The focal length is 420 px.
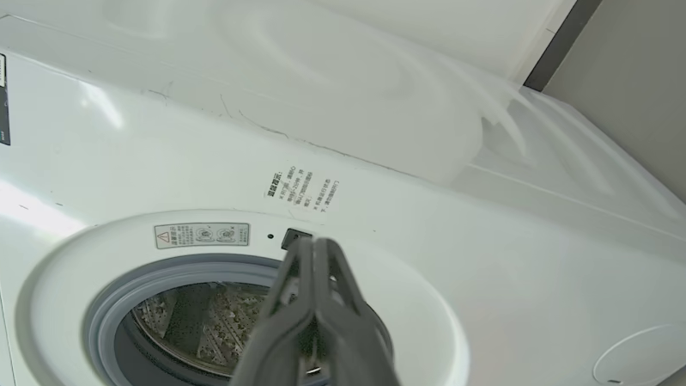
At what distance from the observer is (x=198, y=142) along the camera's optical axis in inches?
11.34

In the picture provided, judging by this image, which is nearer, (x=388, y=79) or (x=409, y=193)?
(x=409, y=193)

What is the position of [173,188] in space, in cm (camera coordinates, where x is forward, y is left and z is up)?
(30.6, 12.6, 0.4)

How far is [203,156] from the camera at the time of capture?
0.294 m

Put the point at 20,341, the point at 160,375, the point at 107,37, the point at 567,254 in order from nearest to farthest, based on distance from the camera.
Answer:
the point at 107,37 < the point at 567,254 < the point at 20,341 < the point at 160,375

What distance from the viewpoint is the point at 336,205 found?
1.059ft

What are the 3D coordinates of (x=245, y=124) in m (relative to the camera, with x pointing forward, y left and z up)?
(0.287, 0.066, 0.047)

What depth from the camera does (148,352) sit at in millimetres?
542

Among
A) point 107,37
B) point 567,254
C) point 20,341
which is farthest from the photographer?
point 20,341

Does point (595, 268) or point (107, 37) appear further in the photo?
point (595, 268)

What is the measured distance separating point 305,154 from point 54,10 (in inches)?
8.72

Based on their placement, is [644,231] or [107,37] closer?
[107,37]

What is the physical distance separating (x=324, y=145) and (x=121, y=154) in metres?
0.143

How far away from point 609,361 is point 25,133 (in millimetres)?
578

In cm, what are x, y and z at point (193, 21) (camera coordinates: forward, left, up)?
(41.2, 14.5, 16.6)

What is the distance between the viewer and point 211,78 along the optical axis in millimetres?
321

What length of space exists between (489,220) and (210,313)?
0.604 metres

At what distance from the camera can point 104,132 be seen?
0.921 ft

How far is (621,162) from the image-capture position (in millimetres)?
627

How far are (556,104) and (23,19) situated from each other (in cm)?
80.2

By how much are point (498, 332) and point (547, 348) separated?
0.064m

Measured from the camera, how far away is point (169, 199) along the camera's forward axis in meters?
0.311

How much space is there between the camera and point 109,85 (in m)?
0.265
